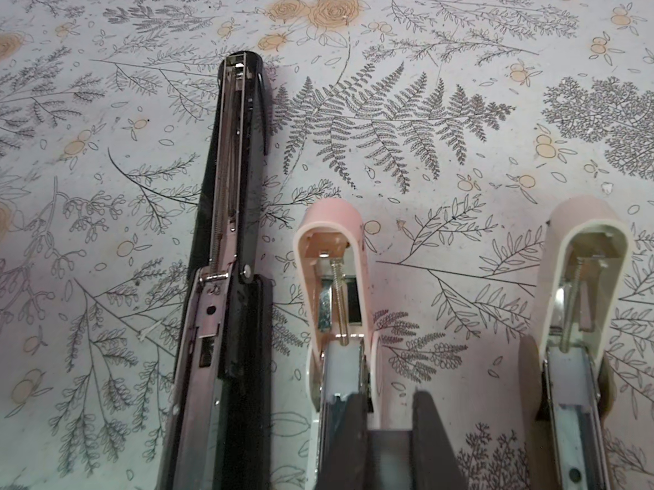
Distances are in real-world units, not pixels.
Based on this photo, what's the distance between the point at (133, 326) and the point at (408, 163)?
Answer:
16.0 cm
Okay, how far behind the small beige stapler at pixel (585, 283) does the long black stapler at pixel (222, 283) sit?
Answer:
6.2 cm
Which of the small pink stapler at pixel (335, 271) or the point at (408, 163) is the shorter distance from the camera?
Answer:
the small pink stapler at pixel (335, 271)
